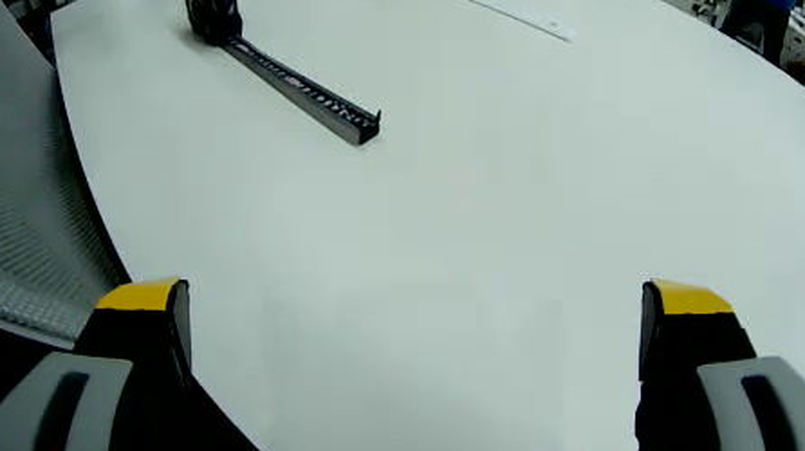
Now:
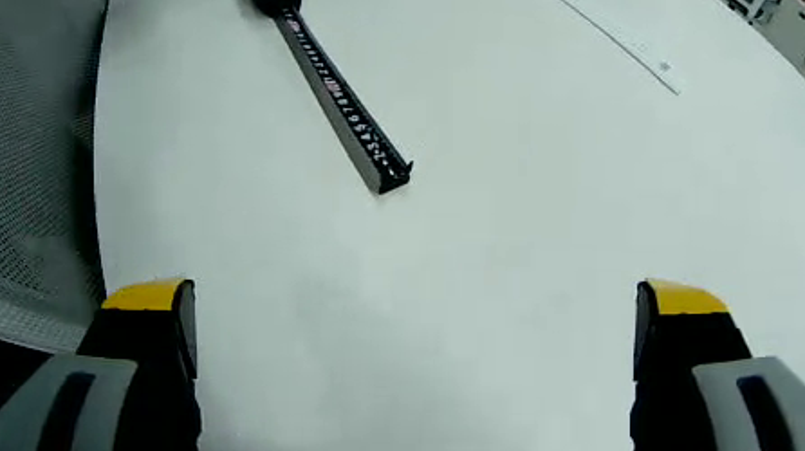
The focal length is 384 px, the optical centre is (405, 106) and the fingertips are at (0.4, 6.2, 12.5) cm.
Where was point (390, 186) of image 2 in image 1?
[367, 137]
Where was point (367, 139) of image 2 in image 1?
[337, 109]
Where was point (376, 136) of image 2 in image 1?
[343, 105]
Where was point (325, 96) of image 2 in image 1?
[290, 90]
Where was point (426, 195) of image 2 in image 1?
[397, 142]
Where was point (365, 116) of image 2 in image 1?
[328, 94]
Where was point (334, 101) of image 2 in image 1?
[299, 91]
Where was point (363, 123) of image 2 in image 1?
[329, 99]
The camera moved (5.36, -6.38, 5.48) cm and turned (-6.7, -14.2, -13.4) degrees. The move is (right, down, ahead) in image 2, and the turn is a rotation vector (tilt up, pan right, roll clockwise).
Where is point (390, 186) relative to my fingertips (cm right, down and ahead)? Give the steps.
Same point in image 1: (367, 137)
Lens distortion: small
Corrected for the turn = (367, 137) rotated by (6.7, 14.2, 13.4) degrees = (461, 94)
Shift in y = 94 - 186 = -92 px
Pixels from centre = 94 - 106 = -12 px
Depth = (focal length × move down - pixels from centre × move ahead) / shift = (384 × (-6.38) - (-12) × 5.48) / (-92) = (-2449.92 - (-65.76)) / (-92) = -2384.16 / (-92) = 25.9 cm
Right of the camera = (x - centre x) × depth / focal length = (390 - 405) × 25.9 / 384 = -1.0 cm
Down from the camera = (y - centre y) × depth / focal length = (186 - 106) × 25.9 / 384 = 5.4 cm
Offset = (right, down, depth) - fingertips = (-1.0, 5.4, 25.9) - (0.4, 6.2, 12.5) = (-1.4, -0.8, 13.4) cm
Between the fingers? no
